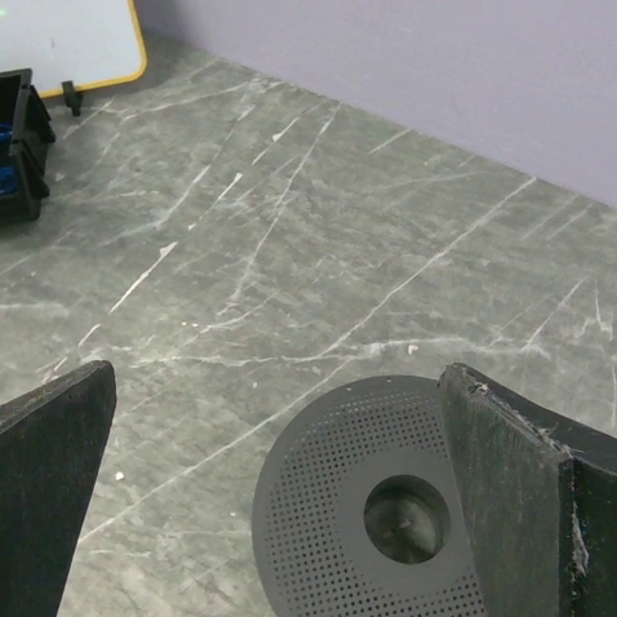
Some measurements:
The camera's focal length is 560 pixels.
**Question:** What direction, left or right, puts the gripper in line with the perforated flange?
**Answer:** That's right.

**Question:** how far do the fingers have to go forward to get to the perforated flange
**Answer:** About 97mm.

